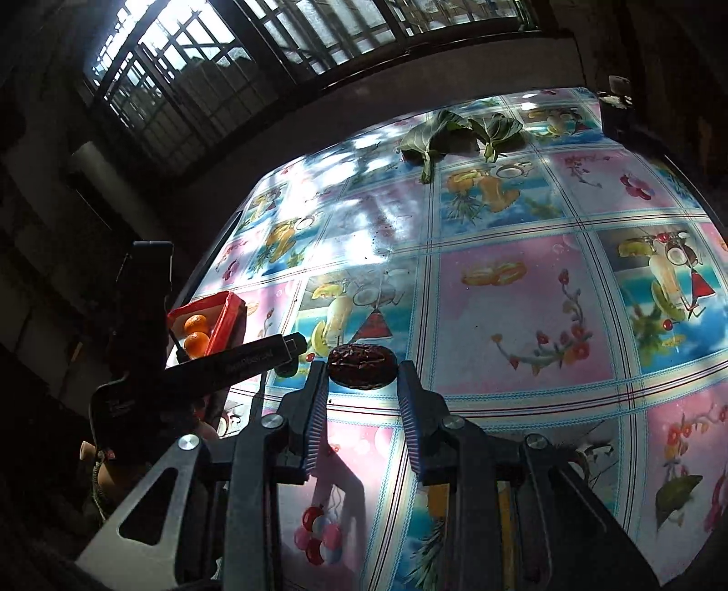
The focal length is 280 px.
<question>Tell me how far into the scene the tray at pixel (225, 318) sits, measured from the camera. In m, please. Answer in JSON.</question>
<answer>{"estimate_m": 0.296}</answer>
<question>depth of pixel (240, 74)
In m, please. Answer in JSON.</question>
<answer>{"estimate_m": 1.075}</answer>
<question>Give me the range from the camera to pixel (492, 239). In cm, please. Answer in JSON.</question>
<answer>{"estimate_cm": 21.8}</answer>
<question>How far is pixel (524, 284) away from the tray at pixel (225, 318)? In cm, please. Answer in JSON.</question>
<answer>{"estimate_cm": 30.1}</answer>
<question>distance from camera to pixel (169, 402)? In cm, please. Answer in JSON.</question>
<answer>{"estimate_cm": 10.3}</answer>
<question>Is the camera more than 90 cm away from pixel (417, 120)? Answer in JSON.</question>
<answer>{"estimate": false}</answer>
